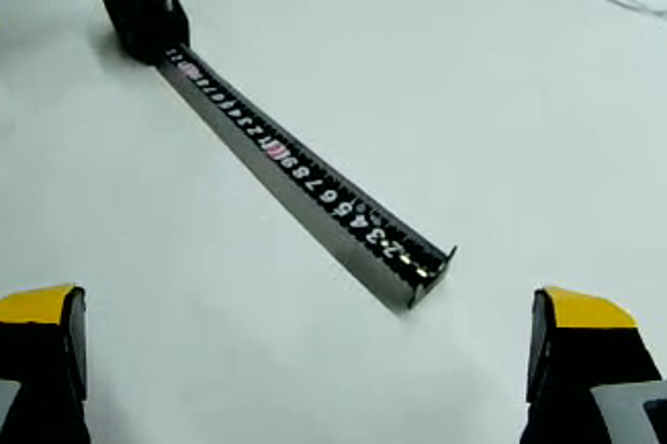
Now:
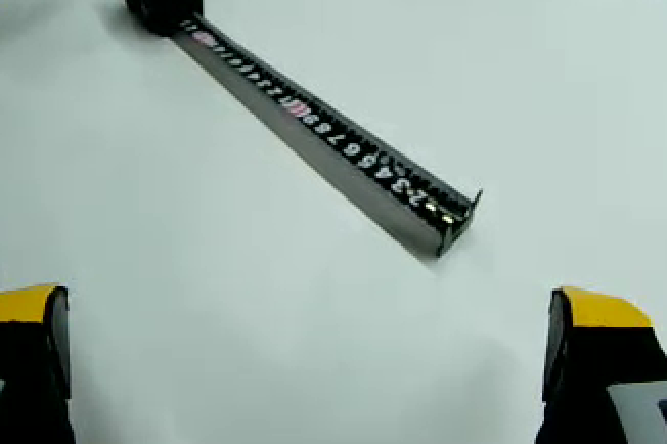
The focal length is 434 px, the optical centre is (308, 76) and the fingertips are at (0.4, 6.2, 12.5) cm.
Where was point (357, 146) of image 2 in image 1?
[334, 192]
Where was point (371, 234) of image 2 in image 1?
[345, 280]
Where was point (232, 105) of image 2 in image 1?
[213, 140]
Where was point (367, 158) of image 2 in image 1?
[343, 206]
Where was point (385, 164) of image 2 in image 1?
[361, 213]
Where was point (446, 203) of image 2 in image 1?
[420, 256]
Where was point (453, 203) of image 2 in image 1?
[427, 256]
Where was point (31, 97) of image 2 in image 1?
[22, 121]
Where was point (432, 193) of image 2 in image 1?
[407, 245]
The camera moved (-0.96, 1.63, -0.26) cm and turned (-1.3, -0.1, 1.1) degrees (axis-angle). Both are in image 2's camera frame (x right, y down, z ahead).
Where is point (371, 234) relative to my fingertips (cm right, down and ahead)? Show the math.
Match in image 1: (345, 280)
Lens distortion: too large to triangulate
Depth by eye ~ 17.7 cm
Right of the camera ~ 2.7 cm
Down from the camera ~ 6.8 cm
From the fingertips = (right, down, depth) - fingertips = (2.7, 6.8, 17.7) - (0.4, 6.2, 12.5) = (2.3, 0.6, 5.2) cm
Between the fingers? no
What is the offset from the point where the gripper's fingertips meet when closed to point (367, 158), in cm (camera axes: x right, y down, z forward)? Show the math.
Match in image 1: (343, 206)
Lens distortion: small
With the camera's turn undone = (343, 206) rotated by (1.3, 0.1, -1.1) degrees = (346, 195)
Shift in y = 195 - 158 = 37 px
Pixels from centre = 195 - 76 = 119 px
Depth = (focal length * move down - pixels from centre * move ahead) / shift = (434 * 1.63 - 119 * (-0.26)) / 37 = (707.42 - (-30.94)) / 37 = 738.36 / 37 = 20.0 cm
Right of the camera = (x - centre x) * depth / focal length = (367 - 308) * 20.0 / 434 = 2.7 cm
Down from the camera = (y - centre y) * depth / focal length = (158 - 76) * 20.0 / 434 = 3.8 cm
From the fingertips = (right, down, depth) - fingertips = (2.7, 3.8, 20.0) - (0.4, 6.2, 12.5) = (2.3, -2.4, 7.5) cm
Between the fingers? no
